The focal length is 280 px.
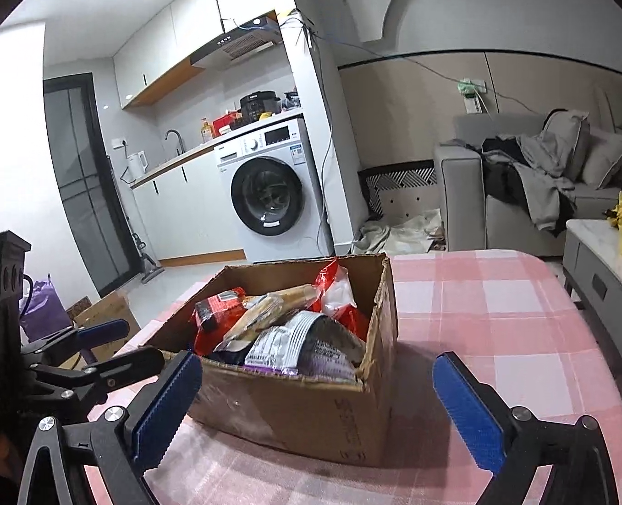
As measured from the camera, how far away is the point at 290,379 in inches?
6.34

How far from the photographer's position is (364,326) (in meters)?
0.245

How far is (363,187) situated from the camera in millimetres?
2223

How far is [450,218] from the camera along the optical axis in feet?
4.430

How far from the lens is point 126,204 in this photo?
8.259 feet

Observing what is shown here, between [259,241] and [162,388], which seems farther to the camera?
[259,241]

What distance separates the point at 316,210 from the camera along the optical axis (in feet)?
6.148

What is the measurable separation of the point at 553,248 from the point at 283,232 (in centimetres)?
176.5

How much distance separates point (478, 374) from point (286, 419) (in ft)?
0.684

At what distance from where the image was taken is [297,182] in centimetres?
180.0

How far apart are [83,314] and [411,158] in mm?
2530

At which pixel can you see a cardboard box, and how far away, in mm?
[98,312], 1228 mm

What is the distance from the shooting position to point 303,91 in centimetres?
170.6

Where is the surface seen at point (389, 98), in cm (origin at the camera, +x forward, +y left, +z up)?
(192.5, -60.7, 123.0)

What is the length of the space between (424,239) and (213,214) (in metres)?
1.689

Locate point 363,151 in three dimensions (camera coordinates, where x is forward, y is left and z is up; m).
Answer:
(2.182, -0.425, 0.833)

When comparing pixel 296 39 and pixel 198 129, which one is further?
pixel 198 129

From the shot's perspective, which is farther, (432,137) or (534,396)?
(432,137)
